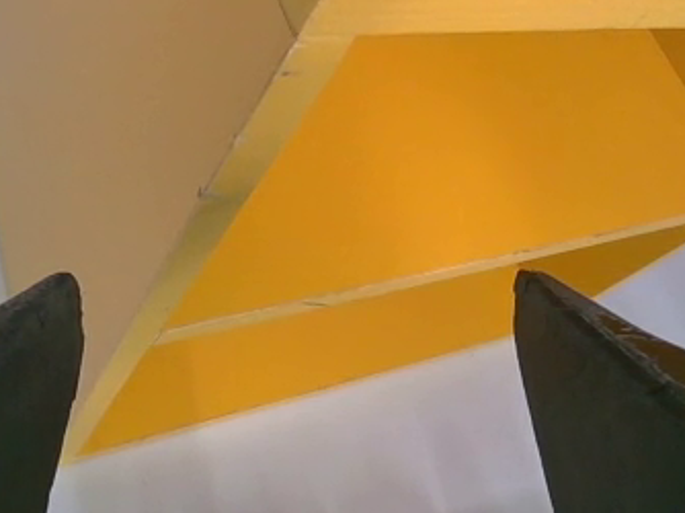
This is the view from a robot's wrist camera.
The range offset of the point at (197, 356) beyond the point at (663, 405) is 357 mm.
